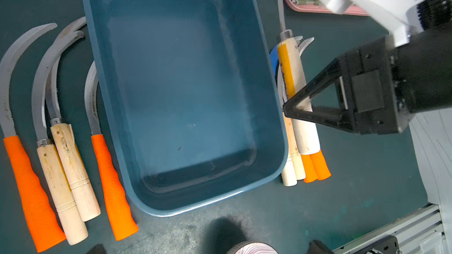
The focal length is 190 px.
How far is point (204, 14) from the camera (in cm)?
34.3
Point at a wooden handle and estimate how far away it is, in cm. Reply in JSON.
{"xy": [61, 130], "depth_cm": 25.6}
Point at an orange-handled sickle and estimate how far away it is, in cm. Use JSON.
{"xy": [118, 210], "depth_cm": 27.2}
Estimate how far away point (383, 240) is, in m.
0.439
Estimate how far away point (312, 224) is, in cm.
39.5
